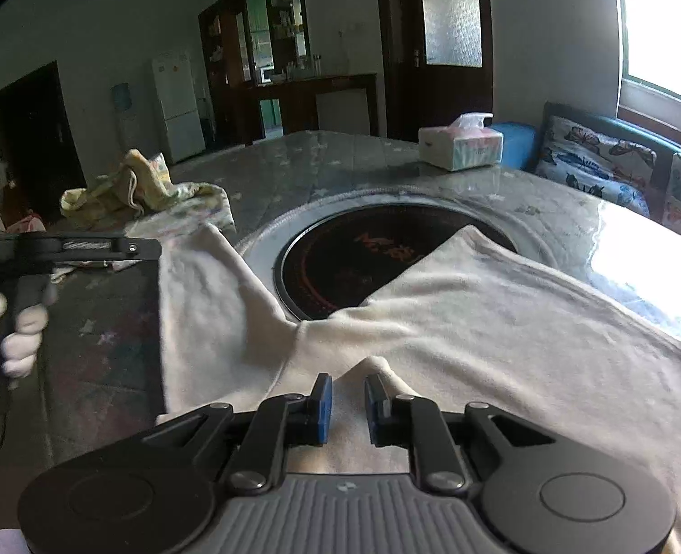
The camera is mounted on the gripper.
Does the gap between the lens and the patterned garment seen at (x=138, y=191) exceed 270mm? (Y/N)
Y
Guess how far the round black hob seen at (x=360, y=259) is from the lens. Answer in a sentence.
The round black hob seen at (x=360, y=259) sits 311mm from the camera.
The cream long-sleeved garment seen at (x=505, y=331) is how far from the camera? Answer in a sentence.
The distance between the camera and the cream long-sleeved garment seen at (x=505, y=331) comes out to 209mm.
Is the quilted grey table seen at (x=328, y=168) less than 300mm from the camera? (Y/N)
N
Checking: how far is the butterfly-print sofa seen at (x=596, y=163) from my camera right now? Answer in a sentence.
Relative to the camera, the butterfly-print sofa seen at (x=596, y=163) sits at a depth of 1188mm.
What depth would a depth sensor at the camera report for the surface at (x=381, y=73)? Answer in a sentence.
From where the picture was taken, the surface at (x=381, y=73) is about 2226mm away.
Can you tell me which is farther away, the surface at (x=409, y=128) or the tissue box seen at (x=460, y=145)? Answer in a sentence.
Depth comparison of the surface at (x=409, y=128) and the tissue box seen at (x=460, y=145): the farther is the surface at (x=409, y=128).
